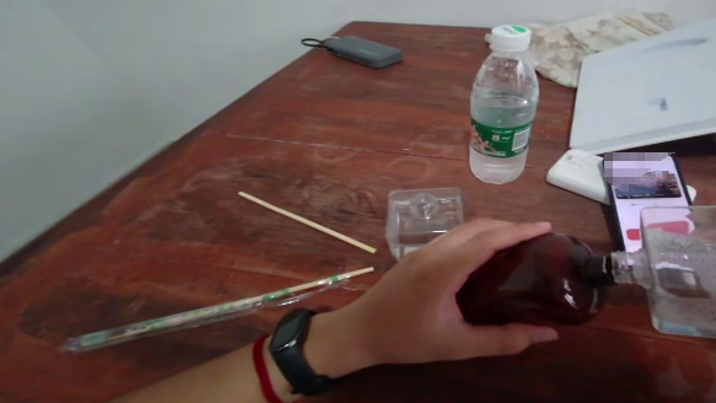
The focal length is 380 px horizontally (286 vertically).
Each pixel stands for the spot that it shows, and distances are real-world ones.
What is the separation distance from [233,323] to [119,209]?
0.768ft

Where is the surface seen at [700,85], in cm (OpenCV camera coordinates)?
(38.0, -16.9, 33.1)

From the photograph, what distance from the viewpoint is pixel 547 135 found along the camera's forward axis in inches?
18.33

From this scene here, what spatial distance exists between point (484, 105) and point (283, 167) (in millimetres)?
282

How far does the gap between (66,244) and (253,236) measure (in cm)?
17.9

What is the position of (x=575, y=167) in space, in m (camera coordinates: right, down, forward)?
(0.238, -0.046, 0.380)

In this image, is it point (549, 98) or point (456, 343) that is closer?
point (456, 343)

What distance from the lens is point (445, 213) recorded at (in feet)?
1.115

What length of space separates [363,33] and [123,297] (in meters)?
0.717

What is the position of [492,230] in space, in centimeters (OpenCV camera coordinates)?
(8.7, 2.6, 24.1)

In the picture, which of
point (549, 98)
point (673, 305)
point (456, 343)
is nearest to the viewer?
point (673, 305)

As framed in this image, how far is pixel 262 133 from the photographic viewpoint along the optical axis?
1.873ft

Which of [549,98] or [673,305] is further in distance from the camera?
[549,98]

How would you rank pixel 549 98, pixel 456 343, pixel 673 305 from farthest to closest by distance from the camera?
pixel 549 98 > pixel 456 343 > pixel 673 305

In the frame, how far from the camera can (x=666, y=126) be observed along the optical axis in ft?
1.097

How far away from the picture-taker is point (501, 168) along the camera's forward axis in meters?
0.409

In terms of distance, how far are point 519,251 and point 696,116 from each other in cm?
30.4

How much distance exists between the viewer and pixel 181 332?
0.382m

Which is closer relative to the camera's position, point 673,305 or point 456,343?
point 673,305

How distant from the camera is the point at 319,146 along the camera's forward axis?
533mm

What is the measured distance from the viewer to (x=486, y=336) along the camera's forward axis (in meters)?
0.238

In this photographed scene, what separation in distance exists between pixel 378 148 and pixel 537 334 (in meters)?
0.351

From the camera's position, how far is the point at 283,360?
26.9cm
